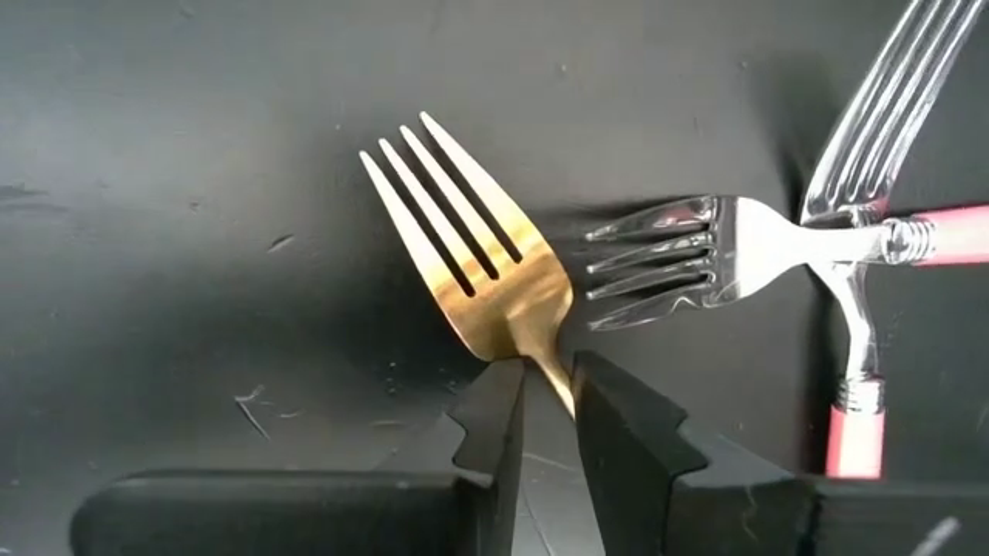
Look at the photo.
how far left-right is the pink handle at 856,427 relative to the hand 8.3 cm to the right
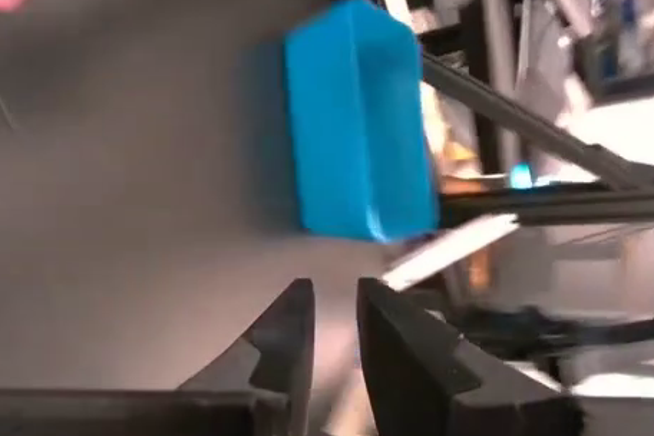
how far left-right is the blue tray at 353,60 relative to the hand 3.4 cm to the right
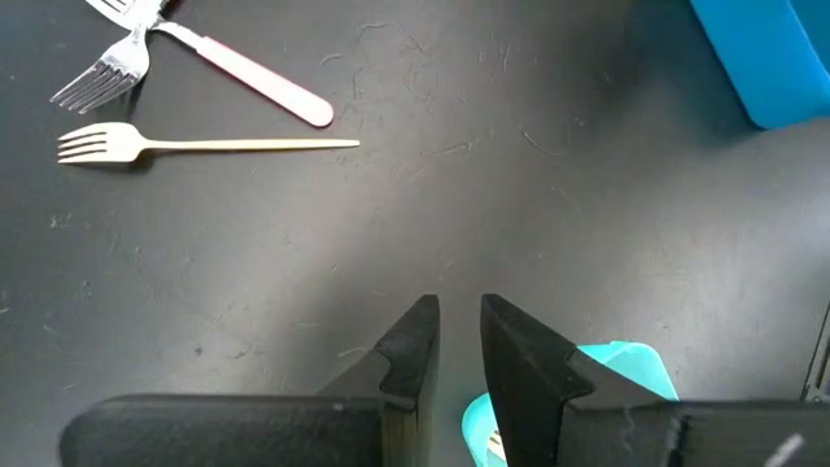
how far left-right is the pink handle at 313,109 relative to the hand 8.4 cm to the left
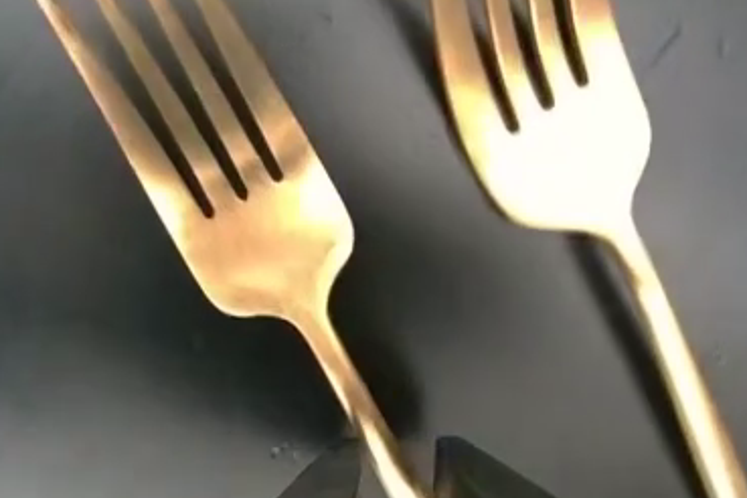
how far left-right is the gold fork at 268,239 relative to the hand 2.0 cm to the left
